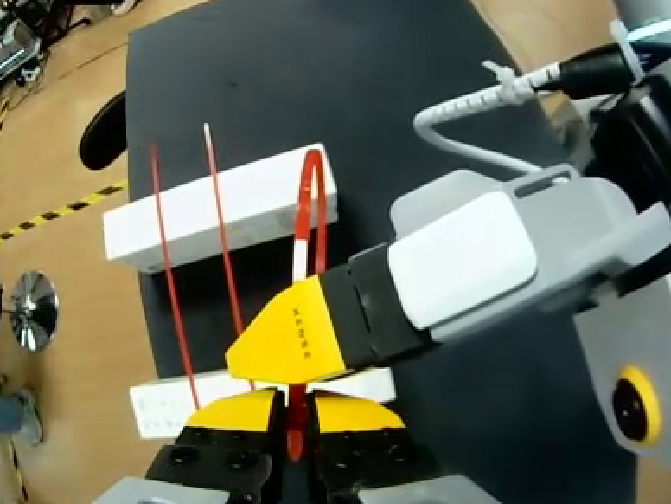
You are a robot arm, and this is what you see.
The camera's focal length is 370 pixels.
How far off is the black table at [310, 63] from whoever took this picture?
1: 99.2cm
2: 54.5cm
2
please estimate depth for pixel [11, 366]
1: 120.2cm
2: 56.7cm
1
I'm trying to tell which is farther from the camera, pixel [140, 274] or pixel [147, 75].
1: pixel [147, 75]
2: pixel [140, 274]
1
